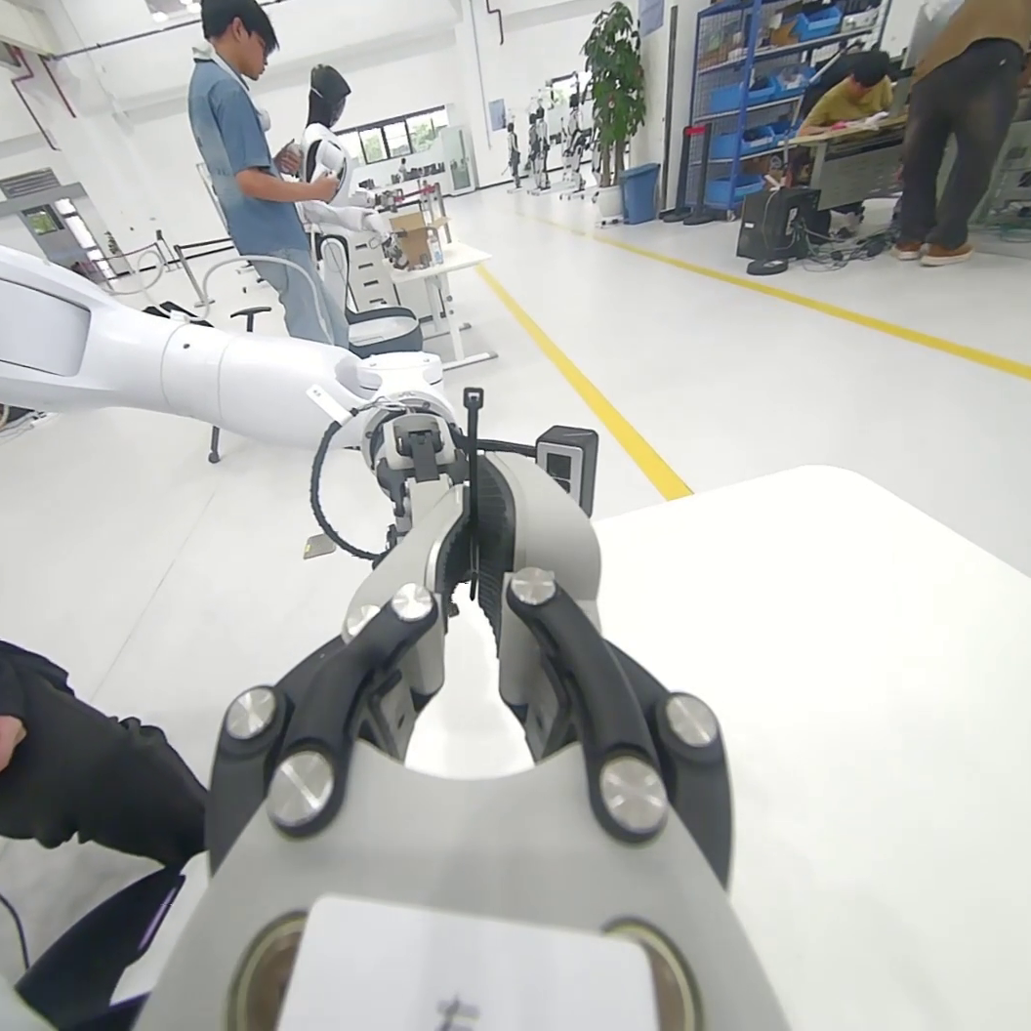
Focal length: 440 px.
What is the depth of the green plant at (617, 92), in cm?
405.0
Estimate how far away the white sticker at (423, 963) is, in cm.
4.5
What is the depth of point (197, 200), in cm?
569.8
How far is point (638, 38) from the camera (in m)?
4.04
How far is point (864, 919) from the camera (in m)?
0.26
